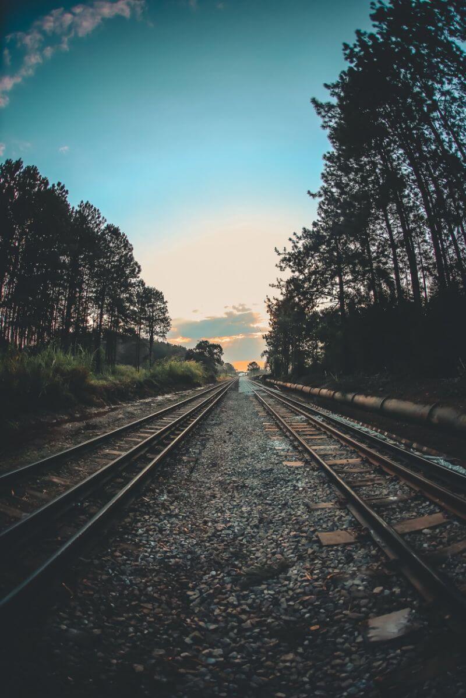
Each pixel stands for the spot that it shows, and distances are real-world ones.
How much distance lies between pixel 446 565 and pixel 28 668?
10.5ft

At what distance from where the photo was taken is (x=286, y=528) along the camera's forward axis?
3.51 metres

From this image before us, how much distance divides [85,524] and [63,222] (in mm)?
22110

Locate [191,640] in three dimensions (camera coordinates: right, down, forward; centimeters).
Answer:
(-29, 203, 208)

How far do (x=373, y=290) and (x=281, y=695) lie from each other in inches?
707

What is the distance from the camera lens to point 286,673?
182 cm

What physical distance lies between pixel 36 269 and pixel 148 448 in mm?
18492

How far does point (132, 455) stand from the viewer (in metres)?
5.85

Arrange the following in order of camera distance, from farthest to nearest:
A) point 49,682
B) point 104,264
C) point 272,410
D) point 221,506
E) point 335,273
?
1. point 104,264
2. point 335,273
3. point 272,410
4. point 221,506
5. point 49,682

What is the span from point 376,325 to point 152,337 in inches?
1536

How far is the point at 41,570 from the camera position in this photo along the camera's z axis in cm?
236

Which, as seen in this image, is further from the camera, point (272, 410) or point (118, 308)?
point (118, 308)

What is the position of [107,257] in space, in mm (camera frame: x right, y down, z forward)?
(-11621, -8520, 27688)

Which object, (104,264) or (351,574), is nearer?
(351,574)

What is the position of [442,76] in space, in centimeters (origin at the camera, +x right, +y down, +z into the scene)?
(684, -891, 977)

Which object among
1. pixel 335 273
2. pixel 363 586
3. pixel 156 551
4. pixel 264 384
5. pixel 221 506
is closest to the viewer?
pixel 363 586

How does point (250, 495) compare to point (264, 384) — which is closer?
point (250, 495)

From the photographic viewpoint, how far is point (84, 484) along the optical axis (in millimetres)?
4207

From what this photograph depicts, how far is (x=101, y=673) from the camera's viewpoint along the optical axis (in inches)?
69.4

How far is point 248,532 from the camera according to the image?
3.46 meters

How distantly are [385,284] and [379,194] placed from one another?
18.8ft

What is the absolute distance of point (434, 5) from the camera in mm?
8438

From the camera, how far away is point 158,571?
111 inches
